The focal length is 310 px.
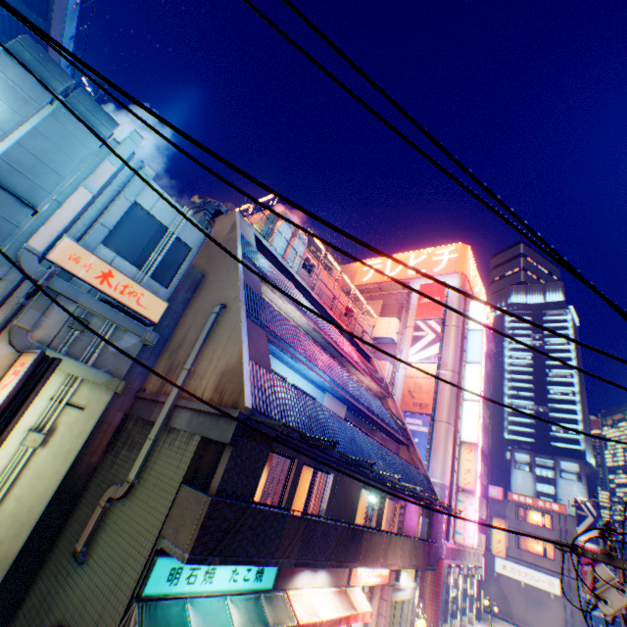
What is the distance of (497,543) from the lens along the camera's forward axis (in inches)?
1213

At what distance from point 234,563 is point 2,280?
795 cm

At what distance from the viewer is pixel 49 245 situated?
22.6ft

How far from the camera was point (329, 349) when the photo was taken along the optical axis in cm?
1942

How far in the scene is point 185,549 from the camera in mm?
6480

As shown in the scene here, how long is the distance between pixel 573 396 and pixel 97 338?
83.5 metres

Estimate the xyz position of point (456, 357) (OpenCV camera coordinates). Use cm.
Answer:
(1274, 390, 2802)

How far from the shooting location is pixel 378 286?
1348 inches

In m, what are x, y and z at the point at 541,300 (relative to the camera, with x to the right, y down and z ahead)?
(57.04, -3.31, 78.50)

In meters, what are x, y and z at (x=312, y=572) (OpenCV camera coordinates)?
(-0.05, 9.06, 10.96)

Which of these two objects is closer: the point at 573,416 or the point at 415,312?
the point at 415,312

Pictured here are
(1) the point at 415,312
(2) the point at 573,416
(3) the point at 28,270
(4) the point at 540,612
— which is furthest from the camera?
(2) the point at 573,416

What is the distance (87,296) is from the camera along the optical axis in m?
7.40

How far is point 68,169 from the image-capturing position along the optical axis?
7.18m

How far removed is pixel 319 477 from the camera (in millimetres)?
12625

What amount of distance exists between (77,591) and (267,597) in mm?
4883

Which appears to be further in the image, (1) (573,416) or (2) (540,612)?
(1) (573,416)

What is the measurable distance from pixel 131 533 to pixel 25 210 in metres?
7.66

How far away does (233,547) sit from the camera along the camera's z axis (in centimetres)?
720

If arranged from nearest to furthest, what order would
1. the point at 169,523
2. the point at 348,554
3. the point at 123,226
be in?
the point at 169,523 < the point at 123,226 < the point at 348,554

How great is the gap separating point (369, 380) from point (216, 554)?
16023mm

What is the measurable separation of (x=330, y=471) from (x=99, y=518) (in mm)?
7750

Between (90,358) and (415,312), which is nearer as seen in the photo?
(90,358)
